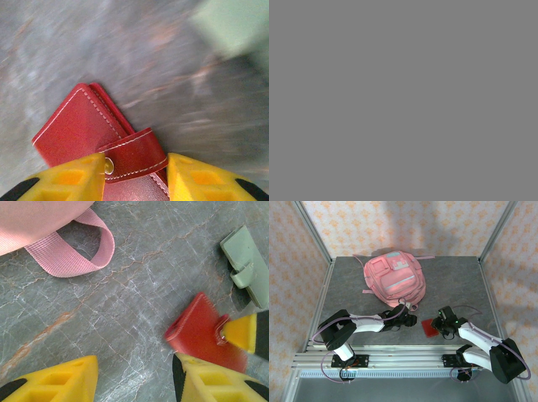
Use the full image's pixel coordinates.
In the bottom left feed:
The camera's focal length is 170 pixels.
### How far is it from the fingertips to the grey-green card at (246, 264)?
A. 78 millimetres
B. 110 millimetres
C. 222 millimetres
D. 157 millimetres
C

